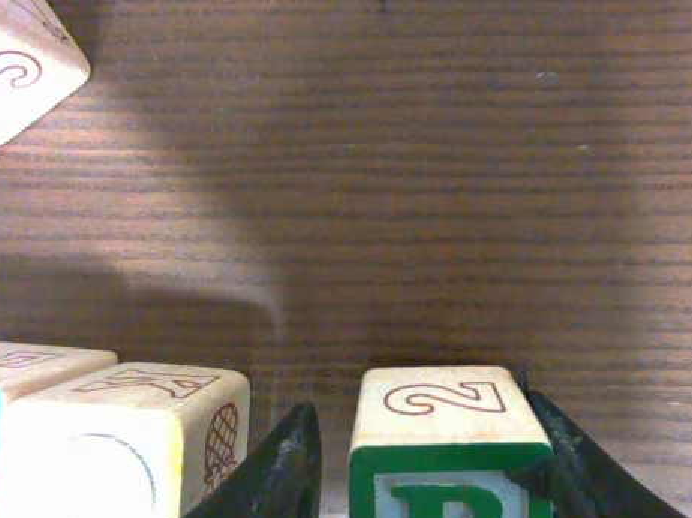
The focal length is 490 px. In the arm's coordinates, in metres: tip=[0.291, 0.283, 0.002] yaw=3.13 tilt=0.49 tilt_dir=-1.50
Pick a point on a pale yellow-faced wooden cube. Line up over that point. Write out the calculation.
Pale yellow-faced wooden cube: at (11, 59)
Going straight down, the gripper lands at: (409, 445)
Gap right in the picture ≈ -0.075 m
Gap up in the picture ≈ 0.072 m
Picture right, in the arm's axes = (cos(yaw), sin(yaw)) = (cos(3.13), sin(3.13)) = (-1.000, 0.012)
Picture up, in the arm's axes = (-sin(yaw), cos(yaw)) = (-0.012, -1.000)
Move = gap right × picture right + gap up × picture up = -0.075 × (-1.000, 0.012) + 0.072 × (-0.012, -1.000) = (0.074, -0.073) m
New position = tip + move = (0.291, 0.283) + (0.074, -0.073) = (0.365, 0.210) m
Distance to move = √(0.074² + (-0.073)²) = 0.104 m
Lined up to begin with (within 0.02 m)? 0.104 ≥ 0.02, so no
